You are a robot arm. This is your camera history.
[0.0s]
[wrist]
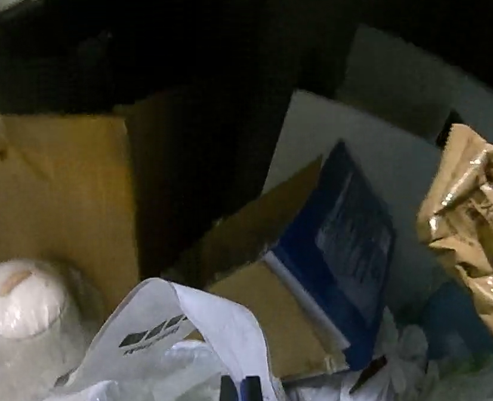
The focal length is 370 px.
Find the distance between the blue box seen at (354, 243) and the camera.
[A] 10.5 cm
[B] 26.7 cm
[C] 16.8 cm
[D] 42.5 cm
D
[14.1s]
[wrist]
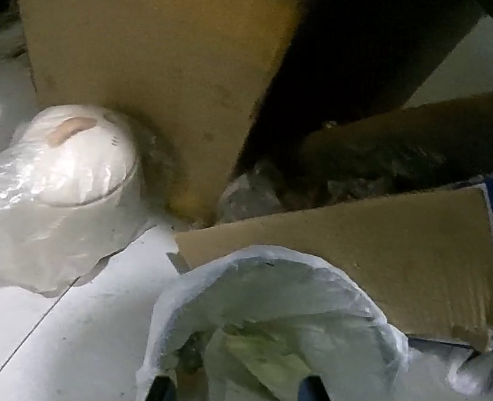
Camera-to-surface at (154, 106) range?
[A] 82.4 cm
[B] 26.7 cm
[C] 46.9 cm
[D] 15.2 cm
C
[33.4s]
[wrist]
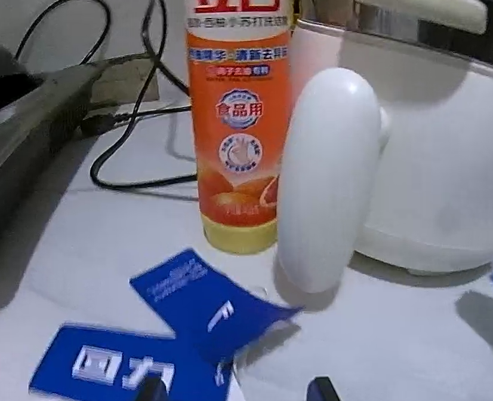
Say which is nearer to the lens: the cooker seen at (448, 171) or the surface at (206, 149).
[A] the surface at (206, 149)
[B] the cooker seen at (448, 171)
B
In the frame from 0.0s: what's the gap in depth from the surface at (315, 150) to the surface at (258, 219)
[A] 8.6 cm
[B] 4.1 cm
A
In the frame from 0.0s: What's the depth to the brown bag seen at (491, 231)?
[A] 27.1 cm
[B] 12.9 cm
B
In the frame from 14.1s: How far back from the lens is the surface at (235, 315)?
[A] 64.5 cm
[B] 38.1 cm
B
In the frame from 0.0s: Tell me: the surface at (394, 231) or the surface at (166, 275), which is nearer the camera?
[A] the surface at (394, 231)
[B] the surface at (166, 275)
A
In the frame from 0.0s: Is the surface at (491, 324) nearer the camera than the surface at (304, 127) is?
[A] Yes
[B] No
A
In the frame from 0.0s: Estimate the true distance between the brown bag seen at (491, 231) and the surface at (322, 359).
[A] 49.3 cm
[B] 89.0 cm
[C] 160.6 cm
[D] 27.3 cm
D
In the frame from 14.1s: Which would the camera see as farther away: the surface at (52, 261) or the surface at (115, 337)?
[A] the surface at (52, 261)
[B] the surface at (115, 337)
B
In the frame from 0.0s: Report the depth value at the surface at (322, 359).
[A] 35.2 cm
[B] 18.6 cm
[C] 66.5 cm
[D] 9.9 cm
A
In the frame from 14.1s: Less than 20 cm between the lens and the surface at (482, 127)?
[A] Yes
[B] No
B
